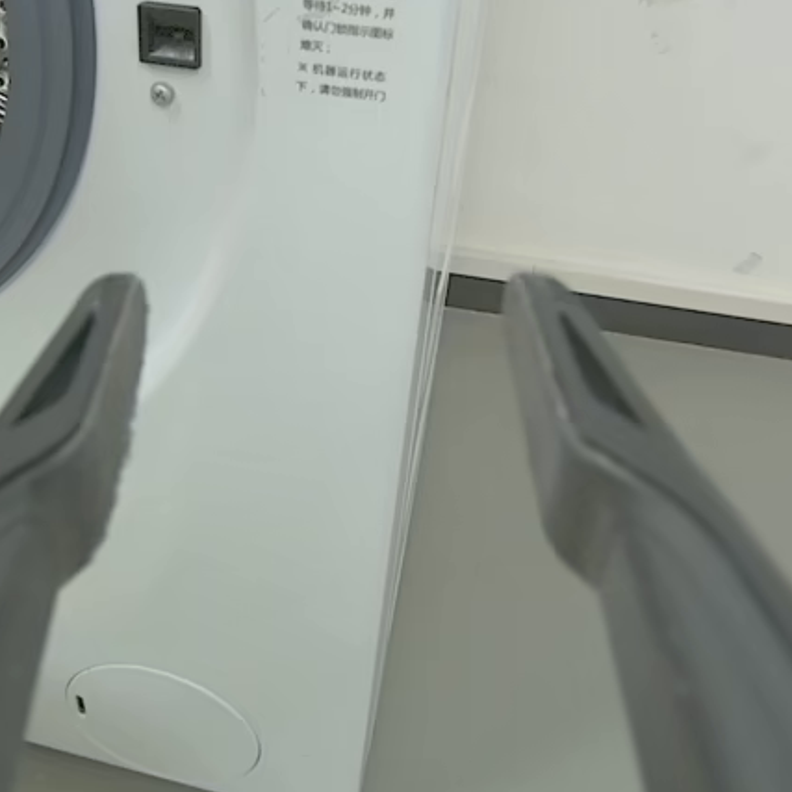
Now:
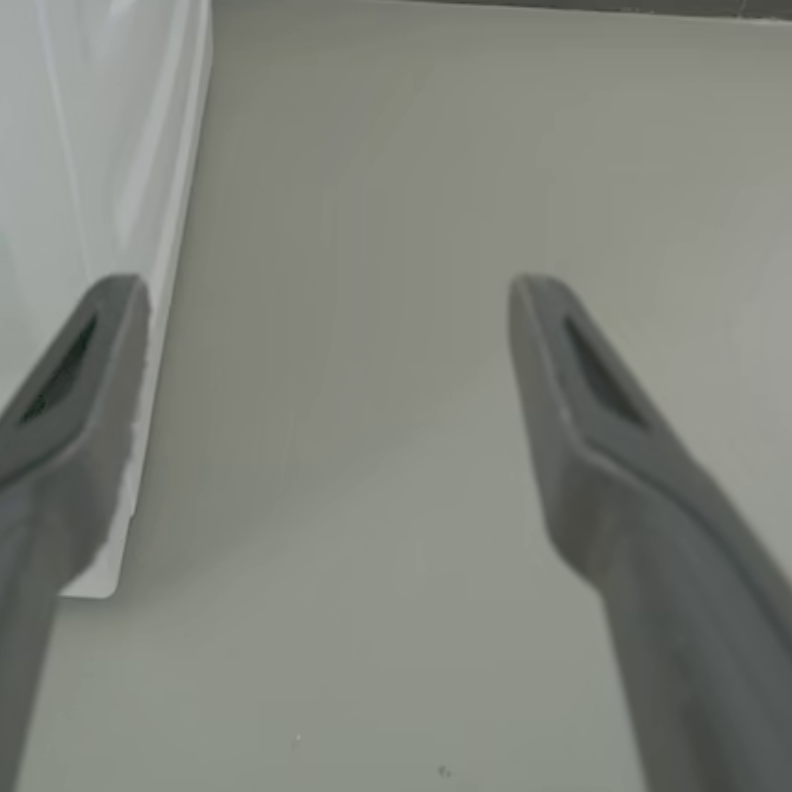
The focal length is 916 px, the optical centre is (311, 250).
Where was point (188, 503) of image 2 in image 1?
[410, 755]
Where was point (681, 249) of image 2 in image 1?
out of view
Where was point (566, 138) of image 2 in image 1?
[751, 471]
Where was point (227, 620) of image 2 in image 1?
out of view
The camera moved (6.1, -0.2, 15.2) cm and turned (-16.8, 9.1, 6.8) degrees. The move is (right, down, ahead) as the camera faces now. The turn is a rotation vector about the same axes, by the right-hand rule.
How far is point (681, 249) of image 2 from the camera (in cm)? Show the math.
Same point in image 1: out of view, so can't triangulate
Estimated depth ≈ 66.0 cm
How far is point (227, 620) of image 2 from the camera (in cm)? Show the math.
Same point in image 1: out of view, so can't triangulate
Estimated depth ≈ 46.7 cm
